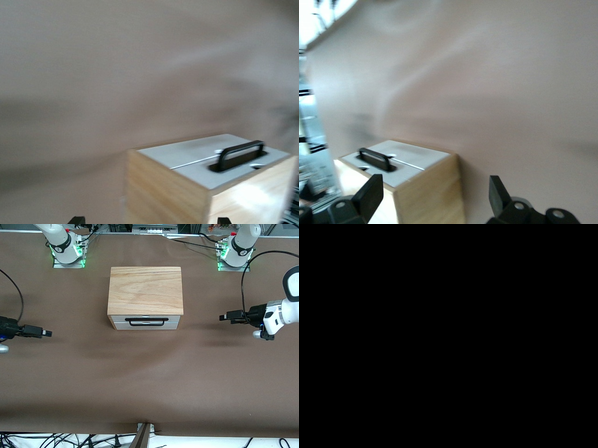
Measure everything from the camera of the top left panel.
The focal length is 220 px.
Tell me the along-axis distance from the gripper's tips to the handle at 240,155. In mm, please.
Around 260 millimetres

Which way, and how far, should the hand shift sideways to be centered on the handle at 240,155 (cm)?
Right by 15.1 centimetres

